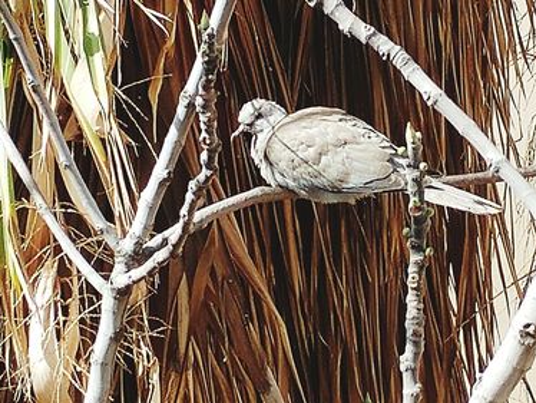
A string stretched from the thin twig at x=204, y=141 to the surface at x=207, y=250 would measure 0.65 meters.
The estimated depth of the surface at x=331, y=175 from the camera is 2.40 meters.
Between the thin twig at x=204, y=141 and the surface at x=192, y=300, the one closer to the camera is the thin twig at x=204, y=141.
